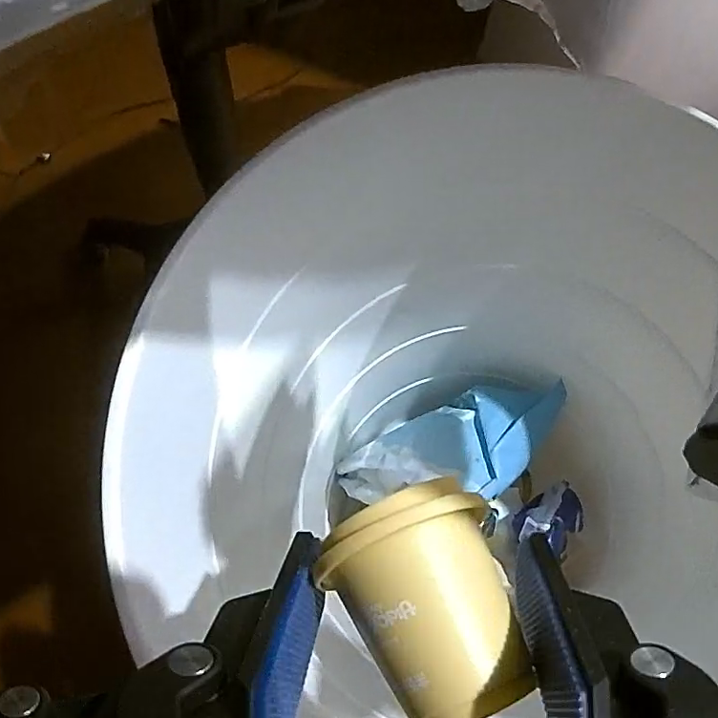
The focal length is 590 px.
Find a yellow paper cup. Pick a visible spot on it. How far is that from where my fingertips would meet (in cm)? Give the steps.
Where the fingertips would meet: at (416, 570), depth ≈ 13.1 cm
Yellow paper cup: at (414, 572), depth ≈ 9.3 cm
Ahead = object depth − fingertip depth = 9.3 − 13.1 = -3.8 cm
Right of the fingertips ≈ 0.0 cm
Down from the fingertips ≈ -1.0 cm
Distance = √(ahead² + right² + down²) = √((-3.8)² + 0.0² + (-1.0)²) = 3.9 cm
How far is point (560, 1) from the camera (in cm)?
47.0
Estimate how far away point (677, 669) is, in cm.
7.1
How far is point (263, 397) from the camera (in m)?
0.210
